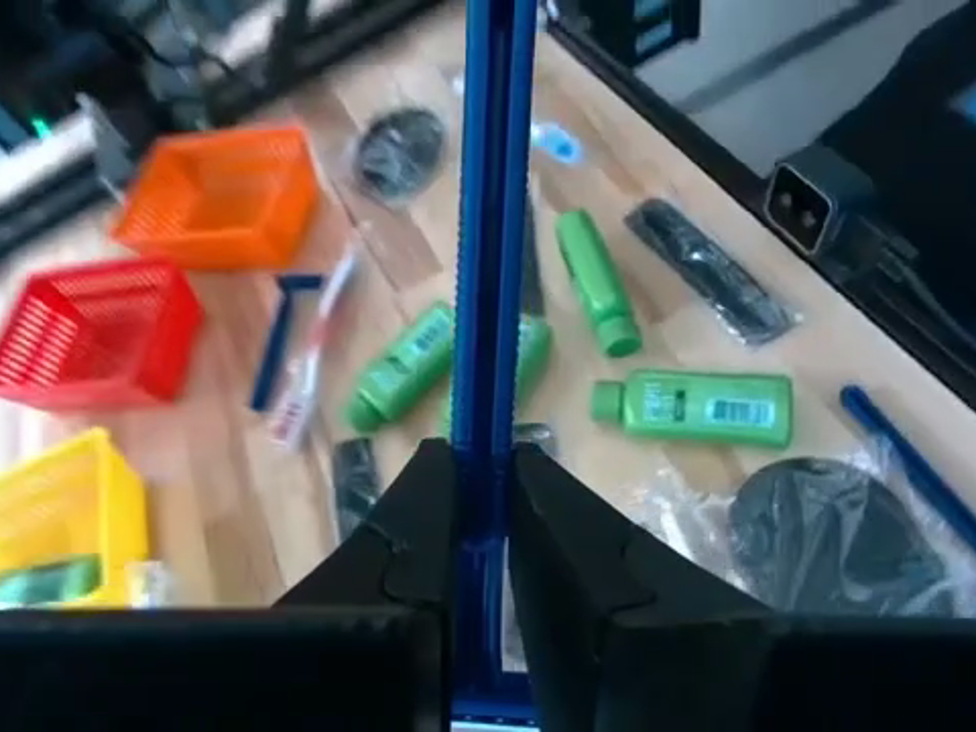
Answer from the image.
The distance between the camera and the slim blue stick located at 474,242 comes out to 9.3 cm.
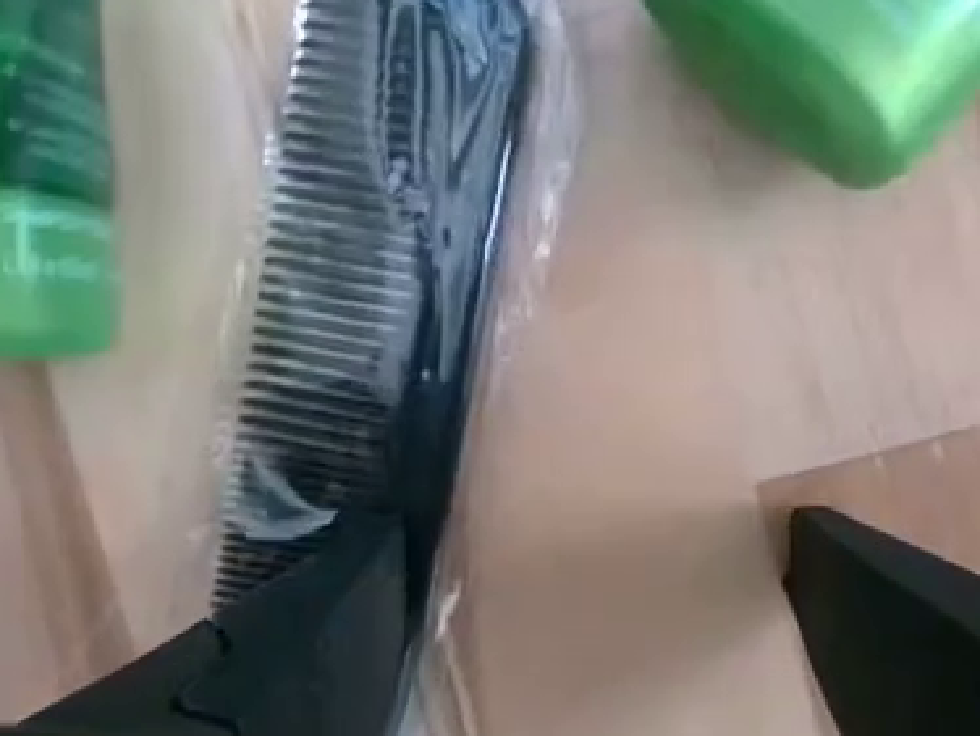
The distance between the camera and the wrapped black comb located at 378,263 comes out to 8.6 cm.
